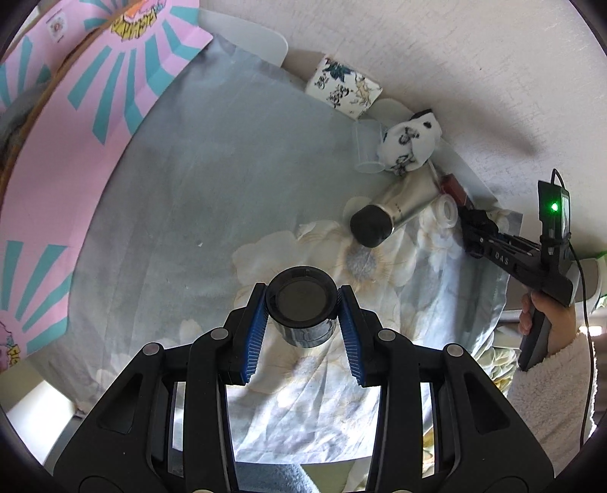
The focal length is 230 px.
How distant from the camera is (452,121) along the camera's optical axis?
0.182m

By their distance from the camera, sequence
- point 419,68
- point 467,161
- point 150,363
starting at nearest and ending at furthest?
point 150,363
point 419,68
point 467,161

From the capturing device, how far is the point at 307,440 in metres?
0.179

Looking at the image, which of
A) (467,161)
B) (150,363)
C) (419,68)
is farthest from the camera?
(467,161)

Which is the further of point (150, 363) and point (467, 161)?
point (467, 161)

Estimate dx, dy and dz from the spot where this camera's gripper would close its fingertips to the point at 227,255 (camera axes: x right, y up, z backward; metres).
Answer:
(-0.059, 0.027, -0.047)

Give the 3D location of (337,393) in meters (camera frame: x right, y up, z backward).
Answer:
(0.034, -0.145, -0.195)

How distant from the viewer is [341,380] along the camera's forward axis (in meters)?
0.198

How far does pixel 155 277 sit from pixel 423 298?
274 millimetres

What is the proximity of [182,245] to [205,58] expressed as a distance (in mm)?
189

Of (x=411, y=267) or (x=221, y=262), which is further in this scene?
(x=411, y=267)

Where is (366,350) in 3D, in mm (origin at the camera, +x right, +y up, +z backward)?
(22, -37, -74)

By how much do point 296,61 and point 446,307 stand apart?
1.124 feet

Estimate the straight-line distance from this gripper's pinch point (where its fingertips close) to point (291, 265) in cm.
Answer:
6.7

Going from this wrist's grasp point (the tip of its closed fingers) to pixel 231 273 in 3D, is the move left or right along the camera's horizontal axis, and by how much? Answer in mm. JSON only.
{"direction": "left", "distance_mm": 55}

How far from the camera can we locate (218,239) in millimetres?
176

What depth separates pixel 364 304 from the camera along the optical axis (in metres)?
0.214

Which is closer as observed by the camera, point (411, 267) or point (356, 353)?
point (356, 353)

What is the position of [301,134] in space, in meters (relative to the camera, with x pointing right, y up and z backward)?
(-0.001, 0.106, -0.207)

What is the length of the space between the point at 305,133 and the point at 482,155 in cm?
20.5

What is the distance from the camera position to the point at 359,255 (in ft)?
0.713

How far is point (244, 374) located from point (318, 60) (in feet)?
0.832

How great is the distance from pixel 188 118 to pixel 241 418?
27.3 centimetres

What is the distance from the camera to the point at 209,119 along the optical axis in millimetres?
178

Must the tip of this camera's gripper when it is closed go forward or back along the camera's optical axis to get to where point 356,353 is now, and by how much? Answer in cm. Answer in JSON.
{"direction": "back", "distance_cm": 5.3}

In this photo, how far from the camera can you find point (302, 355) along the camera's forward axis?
0.188m

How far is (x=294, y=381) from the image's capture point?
18.2cm
